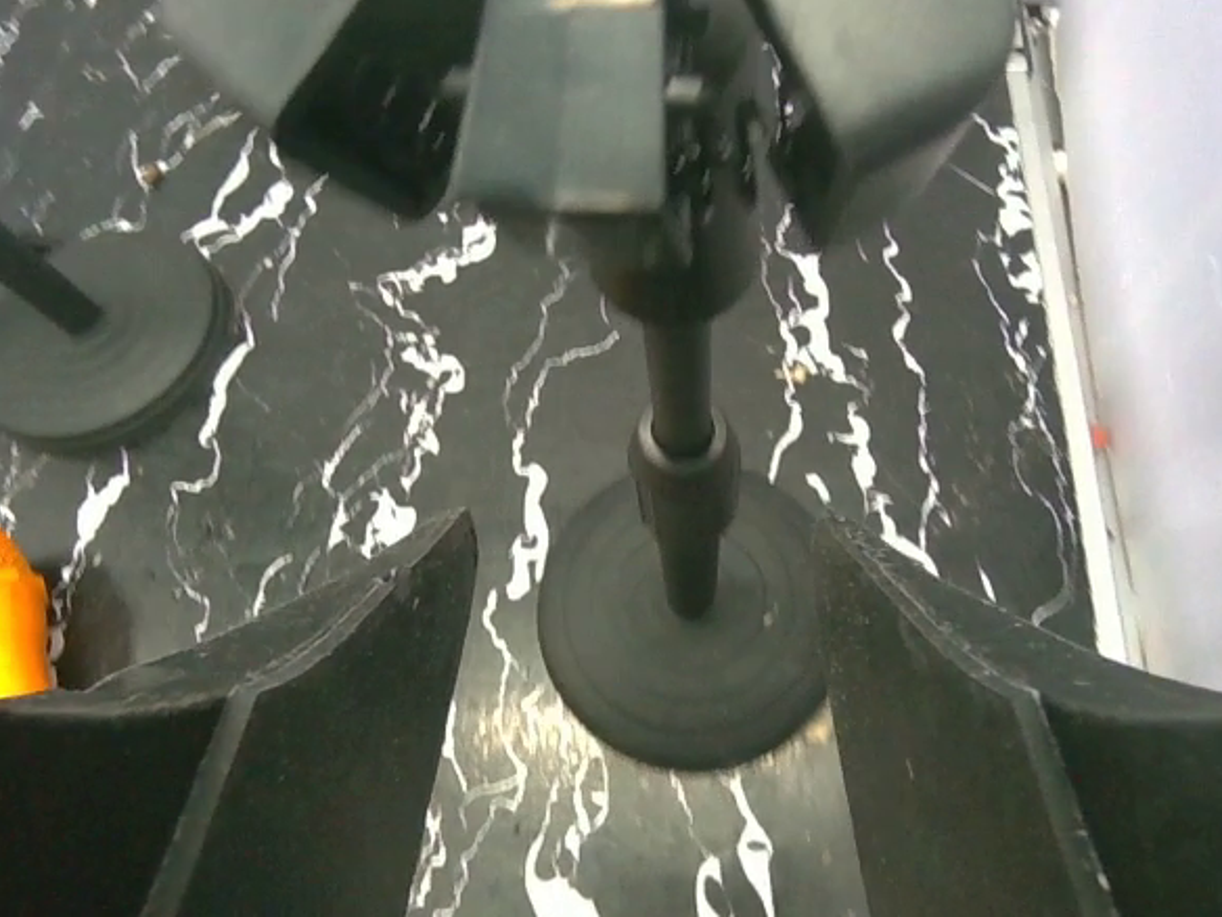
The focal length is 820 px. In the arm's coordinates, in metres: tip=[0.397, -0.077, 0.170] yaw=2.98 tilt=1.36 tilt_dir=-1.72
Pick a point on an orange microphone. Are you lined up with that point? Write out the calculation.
Orange microphone: pixel (11, 591)
Going straight down, the gripper lands at: (663, 680)
Gap right in the picture ~ -0.224 m
Gap up in the picture ~ 0.027 m
Picture right, in the arm's axes = (cos(yaw), sin(yaw)) = (cos(2.98), sin(2.98)) = (-0.987, 0.161)
Picture up, in the arm's axes = (-sin(yaw), cos(yaw)) = (-0.161, -0.987)
Move = gap right * picture right + gap up * picture up = -0.224 * (-0.987, 0.161) + 0.027 * (-0.161, -0.987) = (0.217, -0.063) m
Target = tip + move = (0.397, -0.077) + (0.217, -0.063) = (0.614, -0.140) m
Length of the move = sqrt(0.217**2 + (-0.063)**2) = 0.226 m
Lined up (within 0.02 m)? 0.226 >= 0.02, so no
